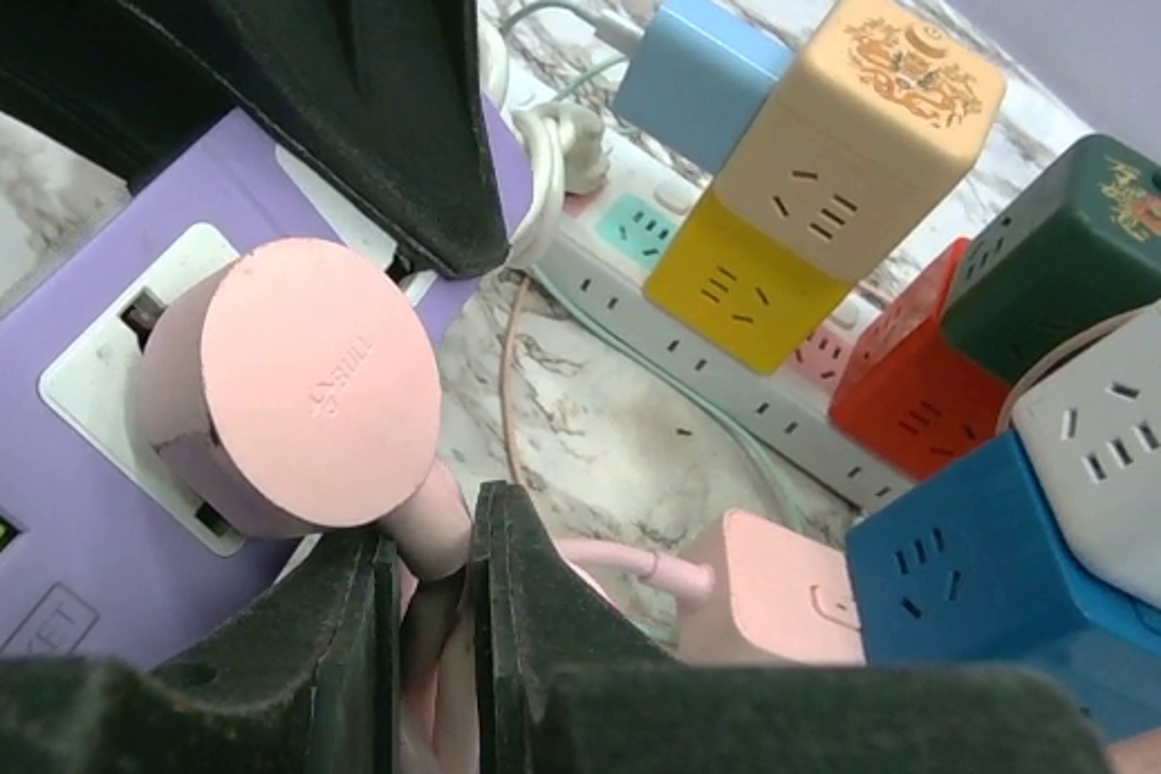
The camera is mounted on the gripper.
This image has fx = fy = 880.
- camera depth of the beige cube plug at (875, 122): 239 millimeters
- width of the blue block at (700, 77) in scene: 41 millimeters
- the beige cube plug at (875, 122) real width: 56 millimeters
